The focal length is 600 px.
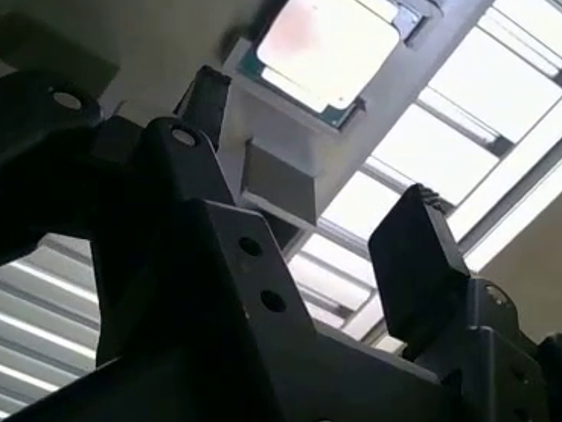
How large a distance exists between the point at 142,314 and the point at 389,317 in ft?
0.212

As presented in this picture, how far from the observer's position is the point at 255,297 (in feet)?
0.252

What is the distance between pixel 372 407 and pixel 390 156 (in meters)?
0.198

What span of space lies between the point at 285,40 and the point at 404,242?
10.4 cm

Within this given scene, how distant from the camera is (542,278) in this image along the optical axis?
1.392 m

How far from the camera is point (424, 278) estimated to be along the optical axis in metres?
0.131

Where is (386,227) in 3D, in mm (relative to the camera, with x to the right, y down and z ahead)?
(27, 4, 154)

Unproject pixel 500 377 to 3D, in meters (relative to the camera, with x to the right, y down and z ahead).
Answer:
(0.032, 0.024, 0.089)

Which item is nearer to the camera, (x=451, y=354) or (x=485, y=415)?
(x=485, y=415)

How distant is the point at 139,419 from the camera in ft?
0.218

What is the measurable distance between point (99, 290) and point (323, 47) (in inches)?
5.63

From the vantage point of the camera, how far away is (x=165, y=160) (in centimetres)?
9.7

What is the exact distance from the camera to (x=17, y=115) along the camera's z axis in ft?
0.299

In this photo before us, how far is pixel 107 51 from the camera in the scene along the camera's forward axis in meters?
0.233

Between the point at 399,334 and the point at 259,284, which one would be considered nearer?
the point at 259,284

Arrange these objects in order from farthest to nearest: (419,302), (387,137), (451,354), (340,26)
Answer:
1. (387,137)
2. (340,26)
3. (419,302)
4. (451,354)

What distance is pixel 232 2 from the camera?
0.222 meters

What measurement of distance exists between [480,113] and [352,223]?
7.8 centimetres

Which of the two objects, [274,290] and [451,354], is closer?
[274,290]

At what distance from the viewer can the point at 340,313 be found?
1.061 ft

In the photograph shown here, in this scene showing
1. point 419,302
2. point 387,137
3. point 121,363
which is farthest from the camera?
point 387,137

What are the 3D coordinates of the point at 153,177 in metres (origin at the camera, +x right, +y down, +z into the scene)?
(-0.020, -0.005, 0.096)

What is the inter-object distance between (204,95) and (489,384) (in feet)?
0.276
